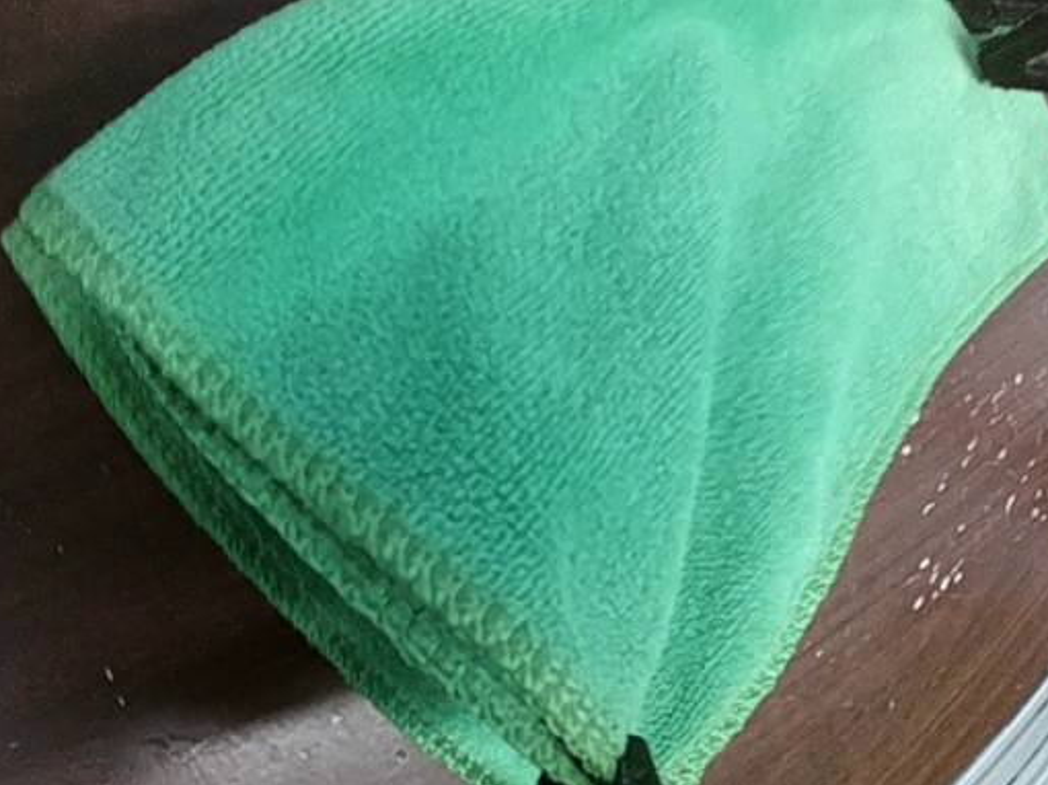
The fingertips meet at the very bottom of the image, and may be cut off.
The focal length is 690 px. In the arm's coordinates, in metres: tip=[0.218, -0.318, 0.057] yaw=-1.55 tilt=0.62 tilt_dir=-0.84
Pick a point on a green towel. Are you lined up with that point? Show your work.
Green towel: pixel (529, 288)
Going straight down, the gripper lands at: (490, 663)
Error right in the image ≈ -0.001 m
Error up in the image ≈ 0.072 m
Image right, in the arm's axes = (cos(yaw), sin(yaw)) = (cos(-1.55), sin(-1.55)) = (0.021, -1.000)
Image up, in the arm's axes = (-sin(yaw), cos(yaw)) = (1.000, 0.021)
Move = error right × image right + error up × image up = -0.001 × (0.021, -1.000) + 0.072 × (1.000, 0.021) = (0.072, 0.003) m
Goal = tip + move = (0.218, -0.318) + (0.072, 0.003) = (0.290, -0.315) m
Distance to move = √(0.072² + 0.003²) = 0.072 m
Lined up (within 0.02 m)? 0.072 ≥ 0.02, so no
